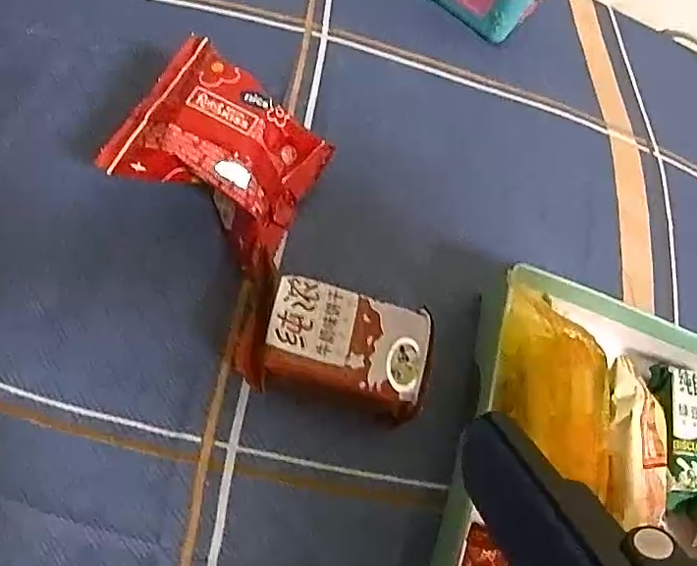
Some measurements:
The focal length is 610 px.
Query: For this image, determine the depth of the spot at pixel (63, 488). In inches, please. A rough figure will do.
Result: About 8 inches
Query: nearer the camera? the spot at pixel (642, 13) or the spot at pixel (544, 389)
Result: The spot at pixel (544, 389)
Query: For this image, determine the depth of the spot at pixel (570, 513). In inches, please. A rough figure will do.
Result: About 3 inches
Query: At what distance from the camera does the spot at pixel (608, 191) appear? In inches, please. A rough figure will do.
Result: About 13 inches
Query: I'd like the distance from the camera to the spot at pixel (14, 181). In inches, please. A rough figure will do.
Result: About 9 inches
Query: the depth at the spot at pixel (421, 426)? In inches, please. A rough figure will do.
Result: About 10 inches
